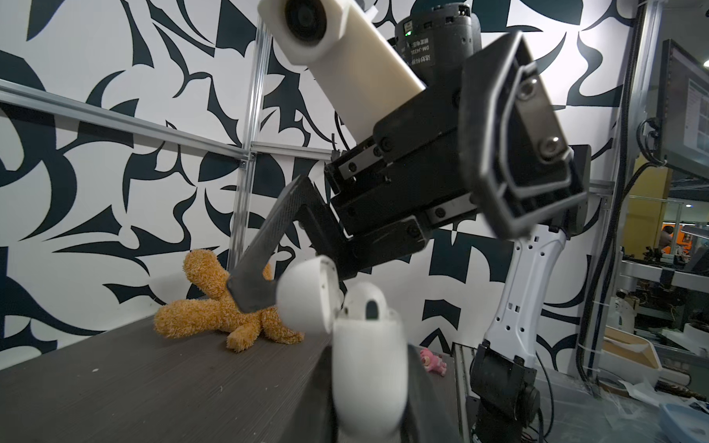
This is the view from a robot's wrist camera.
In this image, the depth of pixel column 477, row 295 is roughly 69.4 cm.
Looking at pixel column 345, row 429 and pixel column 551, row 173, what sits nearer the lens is pixel column 345, row 429.
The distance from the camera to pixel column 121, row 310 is 63.8 cm.
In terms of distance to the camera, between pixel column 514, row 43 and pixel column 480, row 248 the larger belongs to pixel column 480, row 248.
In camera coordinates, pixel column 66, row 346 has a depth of 55.1 cm.
